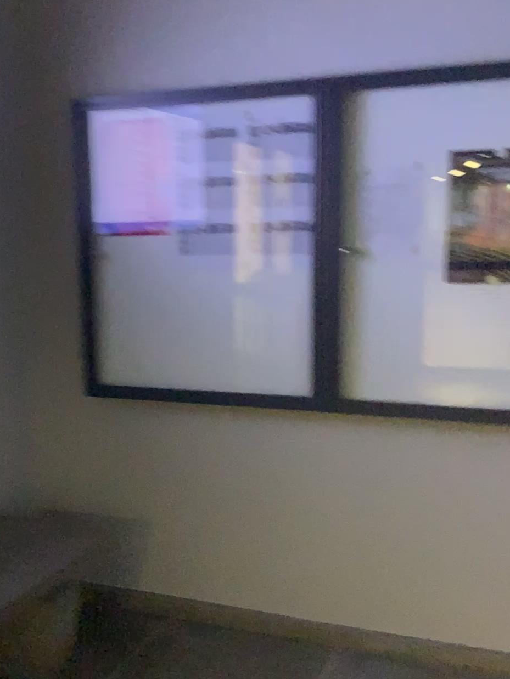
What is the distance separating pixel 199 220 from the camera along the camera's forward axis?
320 centimetres

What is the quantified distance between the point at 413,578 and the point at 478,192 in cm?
134

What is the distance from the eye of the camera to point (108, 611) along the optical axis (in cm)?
339

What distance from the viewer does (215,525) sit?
334 centimetres

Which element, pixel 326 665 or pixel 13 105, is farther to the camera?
pixel 13 105

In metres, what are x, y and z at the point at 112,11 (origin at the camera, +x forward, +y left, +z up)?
(3.21, 0.52, 1.20)

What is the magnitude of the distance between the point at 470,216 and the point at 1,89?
5.83 ft

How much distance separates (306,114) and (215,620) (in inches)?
74.9

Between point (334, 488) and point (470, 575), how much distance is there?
542mm

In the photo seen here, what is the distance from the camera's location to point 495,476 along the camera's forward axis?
295 cm

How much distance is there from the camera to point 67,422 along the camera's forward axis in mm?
3512

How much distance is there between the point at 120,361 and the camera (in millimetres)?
3399

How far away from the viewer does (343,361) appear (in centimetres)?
308

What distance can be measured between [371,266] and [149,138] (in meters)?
0.95

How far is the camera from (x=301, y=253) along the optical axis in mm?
3080

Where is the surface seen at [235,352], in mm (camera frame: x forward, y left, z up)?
(3224, 70, -49)

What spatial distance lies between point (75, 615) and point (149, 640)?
30 centimetres

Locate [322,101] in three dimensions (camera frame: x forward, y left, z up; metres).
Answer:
(2.96, -0.22, 0.79)

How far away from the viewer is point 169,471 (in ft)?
11.1
